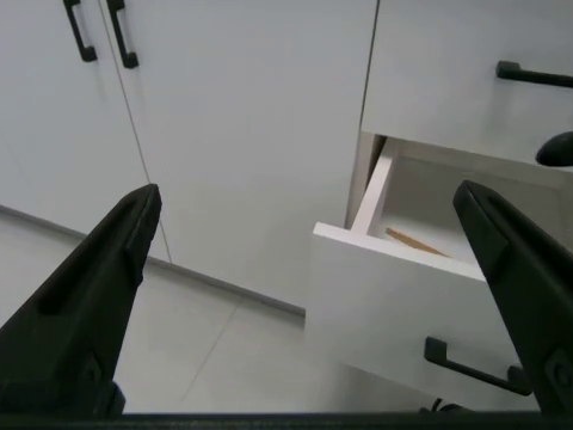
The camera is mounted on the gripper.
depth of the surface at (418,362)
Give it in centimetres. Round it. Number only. 44
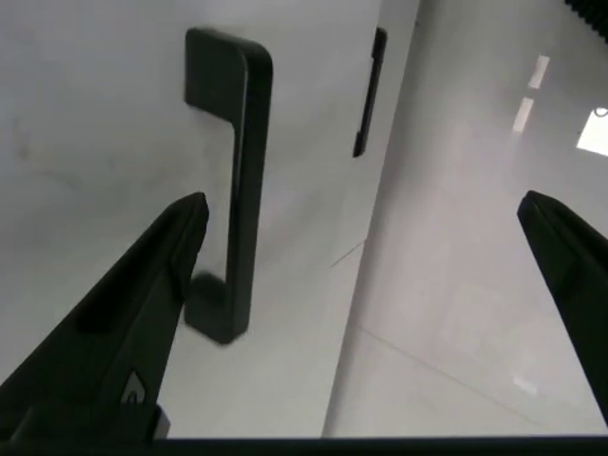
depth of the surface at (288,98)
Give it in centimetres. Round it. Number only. 25
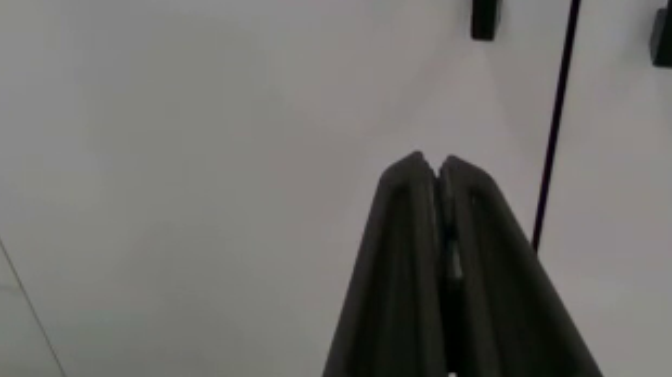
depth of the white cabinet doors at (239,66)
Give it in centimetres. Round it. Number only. 39
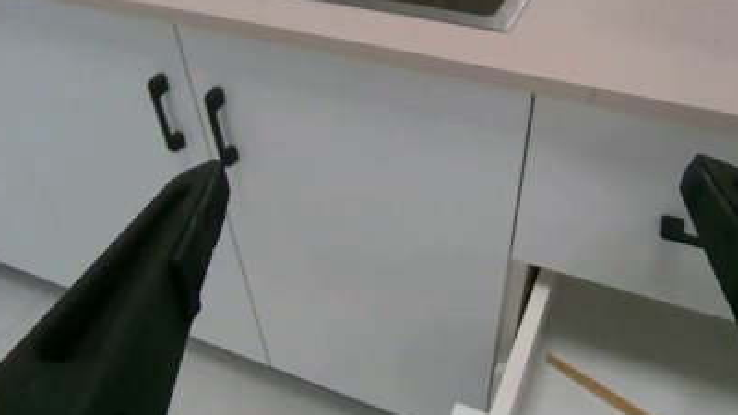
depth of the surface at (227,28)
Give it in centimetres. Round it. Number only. 60
